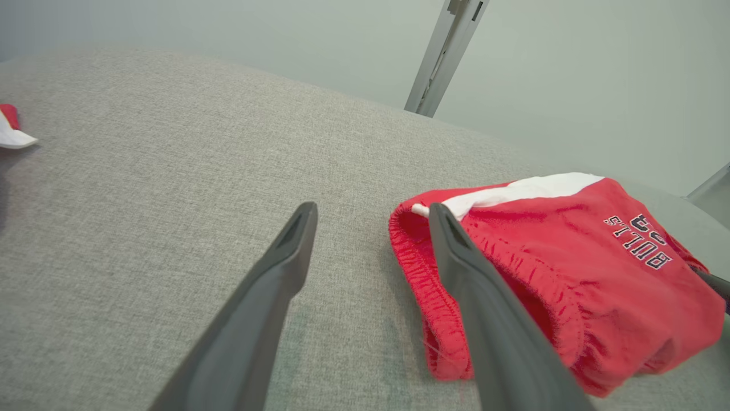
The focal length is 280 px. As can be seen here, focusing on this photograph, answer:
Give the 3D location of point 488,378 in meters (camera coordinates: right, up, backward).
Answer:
(0.027, -0.041, -0.060)

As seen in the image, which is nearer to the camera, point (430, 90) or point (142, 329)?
point (142, 329)

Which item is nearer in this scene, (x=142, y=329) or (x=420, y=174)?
(x=142, y=329)

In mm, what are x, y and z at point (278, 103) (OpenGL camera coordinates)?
(-89, 93, -281)

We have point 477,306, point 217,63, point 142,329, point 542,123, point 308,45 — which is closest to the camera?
point 477,306

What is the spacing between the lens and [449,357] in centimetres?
12.4

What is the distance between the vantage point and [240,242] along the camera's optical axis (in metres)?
0.159

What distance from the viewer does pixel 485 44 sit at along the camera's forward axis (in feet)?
1.875

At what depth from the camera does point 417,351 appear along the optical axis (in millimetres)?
144

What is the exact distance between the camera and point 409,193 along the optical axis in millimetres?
229

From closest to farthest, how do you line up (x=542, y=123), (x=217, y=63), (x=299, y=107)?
(x=299, y=107) → (x=217, y=63) → (x=542, y=123)

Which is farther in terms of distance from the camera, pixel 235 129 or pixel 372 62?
pixel 372 62

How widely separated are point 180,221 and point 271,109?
14.8 cm

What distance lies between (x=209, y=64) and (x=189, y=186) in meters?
0.212

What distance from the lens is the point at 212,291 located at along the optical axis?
0.452 feet

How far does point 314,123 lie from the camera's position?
26.9 centimetres

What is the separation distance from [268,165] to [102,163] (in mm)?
105

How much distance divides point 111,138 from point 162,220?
0.091 metres

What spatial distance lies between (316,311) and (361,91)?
1.891ft

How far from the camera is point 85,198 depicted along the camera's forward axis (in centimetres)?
15.3

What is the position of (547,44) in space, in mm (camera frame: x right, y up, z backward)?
(381, 315, -568)

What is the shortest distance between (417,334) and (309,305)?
6.1 centimetres

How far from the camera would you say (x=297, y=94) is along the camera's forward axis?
0.311 metres
